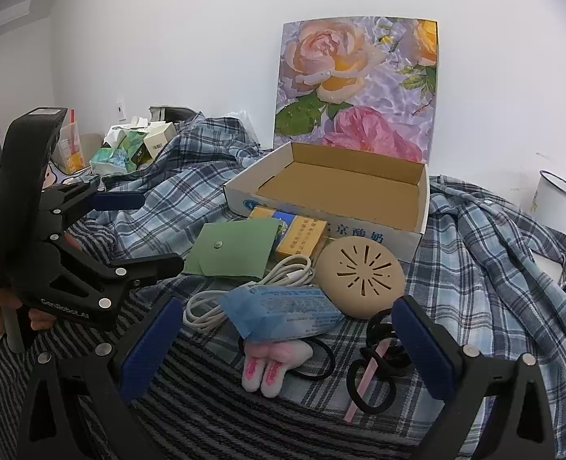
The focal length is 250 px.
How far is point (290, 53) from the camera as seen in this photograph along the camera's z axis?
396 millimetres

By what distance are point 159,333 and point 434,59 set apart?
0.45 meters

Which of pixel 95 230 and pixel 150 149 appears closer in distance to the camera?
pixel 95 230

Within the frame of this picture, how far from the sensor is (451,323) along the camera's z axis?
162 mm

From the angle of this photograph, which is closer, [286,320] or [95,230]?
[286,320]

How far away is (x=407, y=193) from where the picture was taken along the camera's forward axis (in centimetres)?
33.5

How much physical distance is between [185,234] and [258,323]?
0.18m

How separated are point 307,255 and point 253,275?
0.170ft

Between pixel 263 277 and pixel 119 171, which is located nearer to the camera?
pixel 263 277

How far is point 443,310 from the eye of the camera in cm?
17.6

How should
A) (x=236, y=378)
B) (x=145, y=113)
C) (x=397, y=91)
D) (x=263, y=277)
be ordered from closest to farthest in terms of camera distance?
(x=236, y=378)
(x=263, y=277)
(x=397, y=91)
(x=145, y=113)

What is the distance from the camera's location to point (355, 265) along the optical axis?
0.672 ft

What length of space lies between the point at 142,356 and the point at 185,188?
0.35 meters

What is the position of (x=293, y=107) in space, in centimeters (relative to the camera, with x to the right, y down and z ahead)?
(1.9, -23.4, 43.5)

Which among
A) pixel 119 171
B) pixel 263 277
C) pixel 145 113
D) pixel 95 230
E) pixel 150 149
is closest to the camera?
pixel 263 277

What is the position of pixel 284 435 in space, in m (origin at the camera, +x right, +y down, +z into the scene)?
(0.001, 0.120, 0.109)

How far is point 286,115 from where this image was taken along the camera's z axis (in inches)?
17.72

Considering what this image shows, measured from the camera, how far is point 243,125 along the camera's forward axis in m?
0.55

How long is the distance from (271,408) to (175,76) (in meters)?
0.81

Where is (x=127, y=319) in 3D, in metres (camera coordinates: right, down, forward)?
(-0.130, 0.075, 0.169)

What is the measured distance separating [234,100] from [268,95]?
0.338 feet

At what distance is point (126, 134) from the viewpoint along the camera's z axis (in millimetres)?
444

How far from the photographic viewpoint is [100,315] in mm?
97
